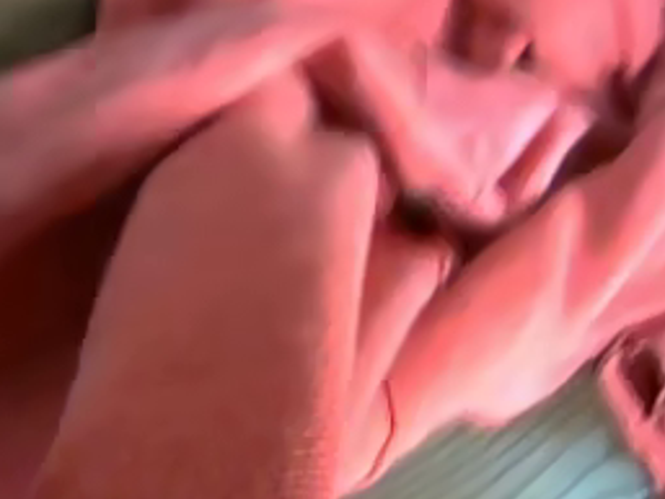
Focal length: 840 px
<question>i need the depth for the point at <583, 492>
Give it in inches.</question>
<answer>11.3</answer>
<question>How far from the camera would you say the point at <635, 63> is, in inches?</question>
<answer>11.5</answer>
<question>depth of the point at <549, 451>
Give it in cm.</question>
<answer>28.0</answer>
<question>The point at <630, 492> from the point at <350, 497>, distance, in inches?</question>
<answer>5.2</answer>
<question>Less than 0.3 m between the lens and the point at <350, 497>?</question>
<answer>Yes.</answer>
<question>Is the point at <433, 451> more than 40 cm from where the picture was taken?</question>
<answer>No.</answer>
